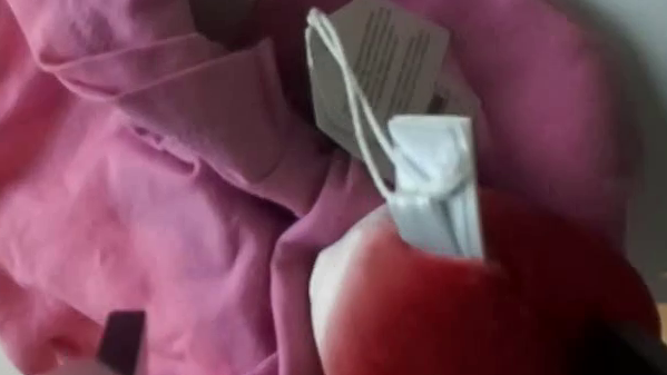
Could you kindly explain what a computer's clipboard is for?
It temporarily holds copied or cut content so that it can be pasted elsewhere.
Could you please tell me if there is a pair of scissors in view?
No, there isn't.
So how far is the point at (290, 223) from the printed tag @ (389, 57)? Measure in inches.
roughly 1.8 inches
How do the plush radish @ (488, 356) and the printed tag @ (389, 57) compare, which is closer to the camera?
the plush radish
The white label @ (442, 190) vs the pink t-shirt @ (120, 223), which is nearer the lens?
the white label
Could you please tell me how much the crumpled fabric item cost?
I'm sorry, but I can't tell its price from the photo.
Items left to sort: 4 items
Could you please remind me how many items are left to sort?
There are 4 items left to sort.
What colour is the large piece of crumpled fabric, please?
It's pink.
